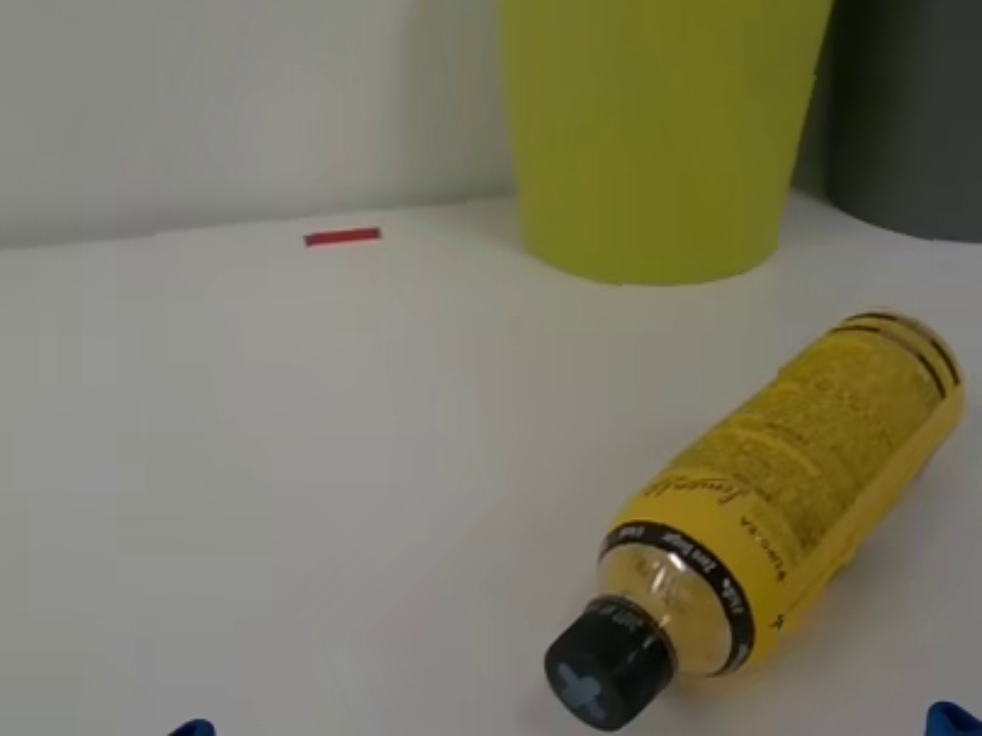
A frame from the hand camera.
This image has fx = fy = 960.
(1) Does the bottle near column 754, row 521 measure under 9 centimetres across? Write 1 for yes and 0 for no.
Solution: 1
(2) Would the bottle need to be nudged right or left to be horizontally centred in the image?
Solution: left
